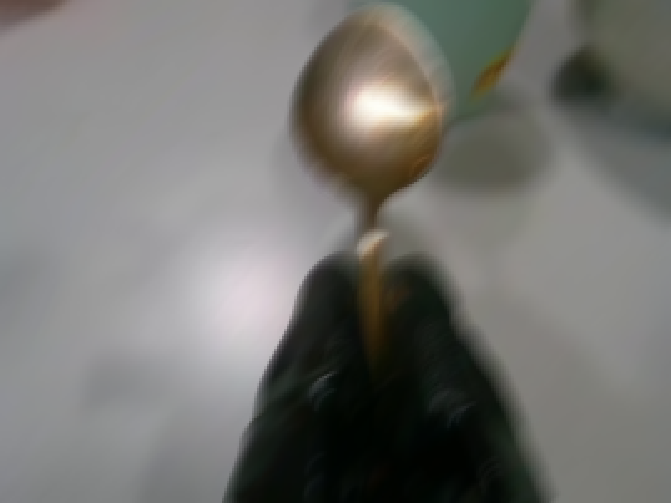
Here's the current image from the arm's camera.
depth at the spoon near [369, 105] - 115 millimeters
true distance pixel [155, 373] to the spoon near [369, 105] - 96 millimeters
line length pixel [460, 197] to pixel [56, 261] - 144 millimeters
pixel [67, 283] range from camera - 136 millimeters
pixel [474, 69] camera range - 158 millimeters
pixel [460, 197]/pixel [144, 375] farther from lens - Pixel [460, 197]
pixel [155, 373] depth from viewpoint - 122 millimeters
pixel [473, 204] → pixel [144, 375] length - 126 millimeters
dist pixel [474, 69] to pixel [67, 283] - 159 millimeters
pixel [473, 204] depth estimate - 162 millimeters
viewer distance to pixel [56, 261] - 141 millimeters
